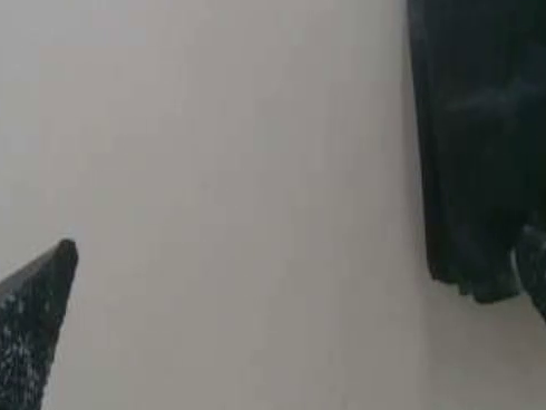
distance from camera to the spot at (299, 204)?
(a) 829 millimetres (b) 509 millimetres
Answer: (b)
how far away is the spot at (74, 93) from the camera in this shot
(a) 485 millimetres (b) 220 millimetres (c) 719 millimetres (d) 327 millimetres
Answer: (a)
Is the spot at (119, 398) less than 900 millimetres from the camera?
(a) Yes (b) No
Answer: (a)
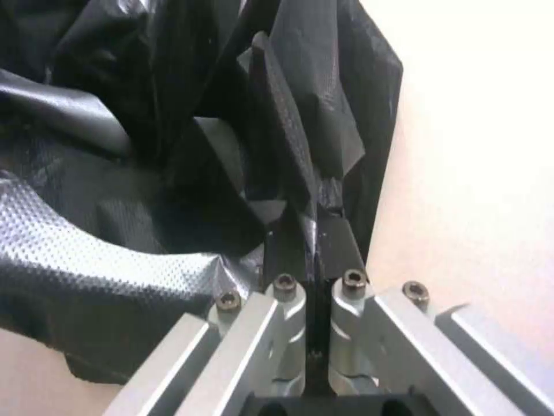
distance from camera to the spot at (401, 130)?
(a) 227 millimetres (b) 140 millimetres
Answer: (a)
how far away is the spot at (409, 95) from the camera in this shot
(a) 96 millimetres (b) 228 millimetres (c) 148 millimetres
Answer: (b)
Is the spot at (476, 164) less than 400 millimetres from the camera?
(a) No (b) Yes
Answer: (b)
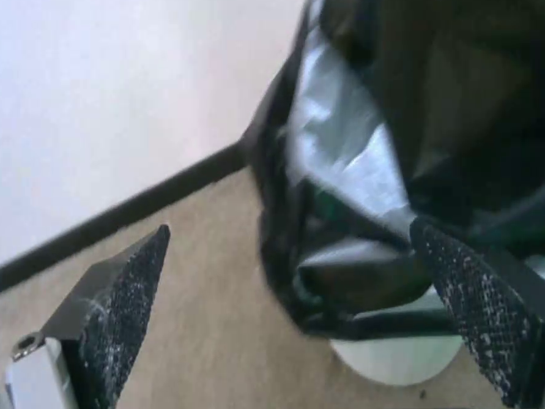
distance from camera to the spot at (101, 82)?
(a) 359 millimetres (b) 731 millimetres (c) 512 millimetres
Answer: (c)
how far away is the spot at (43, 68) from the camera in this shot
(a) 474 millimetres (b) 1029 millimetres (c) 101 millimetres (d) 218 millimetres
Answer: (a)
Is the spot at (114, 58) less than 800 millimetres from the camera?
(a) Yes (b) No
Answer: (a)
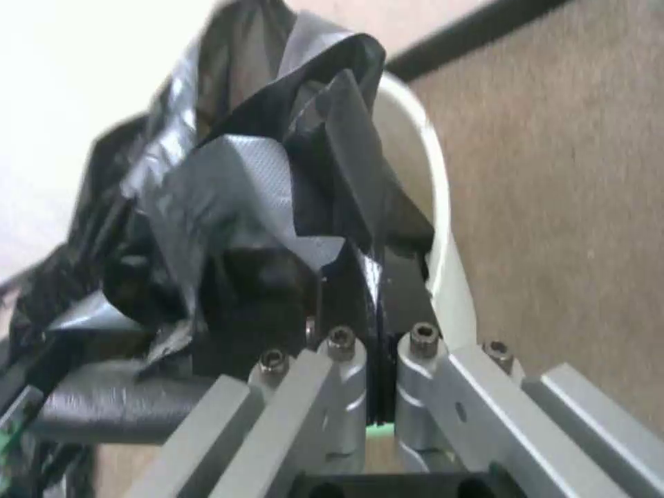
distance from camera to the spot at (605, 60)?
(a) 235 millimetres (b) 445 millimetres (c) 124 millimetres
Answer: (b)
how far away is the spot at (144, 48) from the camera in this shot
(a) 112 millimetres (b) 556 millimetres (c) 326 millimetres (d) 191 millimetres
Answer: (b)
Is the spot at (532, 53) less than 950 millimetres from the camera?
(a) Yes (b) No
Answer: (a)
